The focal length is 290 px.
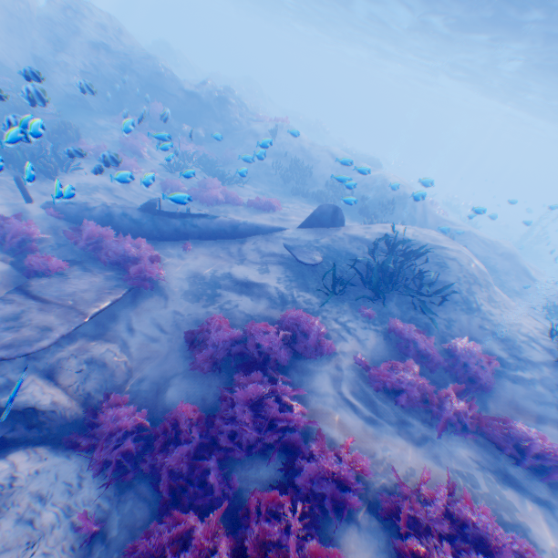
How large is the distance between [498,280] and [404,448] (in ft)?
44.2

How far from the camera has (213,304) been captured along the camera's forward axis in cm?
795

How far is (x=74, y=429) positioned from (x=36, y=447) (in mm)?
682

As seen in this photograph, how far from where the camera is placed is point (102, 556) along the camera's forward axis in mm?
4176

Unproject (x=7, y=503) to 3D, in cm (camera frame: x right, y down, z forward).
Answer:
(-423, 350, 451)

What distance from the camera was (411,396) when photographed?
6156 mm

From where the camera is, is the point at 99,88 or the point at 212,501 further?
the point at 99,88

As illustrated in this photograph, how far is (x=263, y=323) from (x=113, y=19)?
85.7 feet

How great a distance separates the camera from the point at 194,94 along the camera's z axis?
62.9 ft

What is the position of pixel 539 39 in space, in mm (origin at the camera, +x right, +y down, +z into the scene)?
(15963, -14685, 18066)

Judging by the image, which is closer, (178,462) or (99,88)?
(178,462)

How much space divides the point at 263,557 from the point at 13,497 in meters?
4.12

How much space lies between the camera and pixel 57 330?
18.2ft

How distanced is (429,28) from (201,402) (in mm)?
31973

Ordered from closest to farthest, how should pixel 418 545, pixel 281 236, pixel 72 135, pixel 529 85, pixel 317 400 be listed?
1. pixel 418 545
2. pixel 317 400
3. pixel 281 236
4. pixel 72 135
5. pixel 529 85

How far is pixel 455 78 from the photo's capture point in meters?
37.5

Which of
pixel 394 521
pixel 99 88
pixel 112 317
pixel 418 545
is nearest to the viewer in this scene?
pixel 418 545

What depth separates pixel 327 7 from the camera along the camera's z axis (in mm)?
29469

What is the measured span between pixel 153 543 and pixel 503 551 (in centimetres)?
460

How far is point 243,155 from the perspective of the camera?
38.8 feet

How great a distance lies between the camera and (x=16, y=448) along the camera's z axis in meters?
5.39

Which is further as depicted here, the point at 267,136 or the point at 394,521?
the point at 267,136

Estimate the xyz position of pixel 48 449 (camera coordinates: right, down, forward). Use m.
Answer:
(-4.22, 3.13, 5.30)
